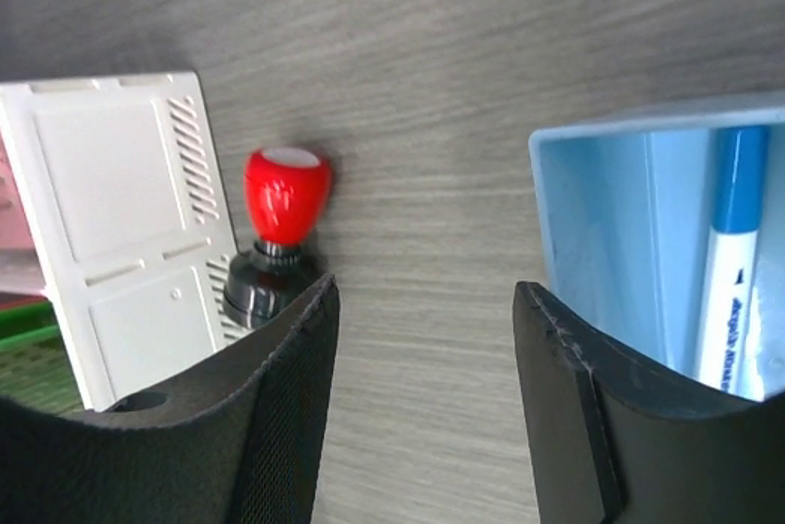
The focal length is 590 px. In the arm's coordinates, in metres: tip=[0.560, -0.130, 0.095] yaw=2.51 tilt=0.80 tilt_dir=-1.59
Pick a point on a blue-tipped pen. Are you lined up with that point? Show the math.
Blue-tipped pen: pixel (737, 249)
Where the gripper would land if it went straight down: (542, 222)
Offset right in the picture ≈ 0.065 m
Offset up in the picture ≈ 0.004 m
Picture right, in the arm's axes = (cos(yaw), sin(yaw)) = (cos(2.51), sin(2.51)) = (-0.807, 0.590)
Picture up, in the arm's axes = (-sin(yaw), cos(yaw)) = (-0.590, -0.807)
Move = offset right × picture right + offset up × picture up = 0.065 × (-0.807, 0.590) + 0.004 × (-0.590, -0.807) = (-0.055, 0.035) m
Target = tip + move = (0.560, -0.130) + (-0.055, 0.035) = (0.505, -0.095) m
Distance to move = √((-0.055)² + 0.035²) = 0.065 m
Lined up (within 0.02 m)? 0.065 ≥ 0.02, so no
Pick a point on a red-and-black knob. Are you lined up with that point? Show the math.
Red-and-black knob: pixel (287, 195)
Where the gripper would land if it went straight down: (542, 222)
Offset right in the picture ≈ -0.099 m
Offset up in the picture ≈ 0.003 m
Picture right, in the arm's axes = (cos(yaw), sin(yaw)) = (cos(2.51), sin(2.51)) = (-0.807, 0.590)
Picture up, in the arm's axes = (-sin(yaw), cos(yaw)) = (-0.590, -0.807)
Move = offset right × picture right + offset up × picture up = -0.099 × (-0.807, 0.590) + 0.003 × (-0.590, -0.807) = (0.078, -0.061) m
Target = tip + move = (0.560, -0.130) + (0.078, -0.061) = (0.638, -0.191) m
Distance to move = √(0.078² + (-0.061)²) = 0.099 m
Lined up (within 0.02 m)? 0.099 ≥ 0.02, so no
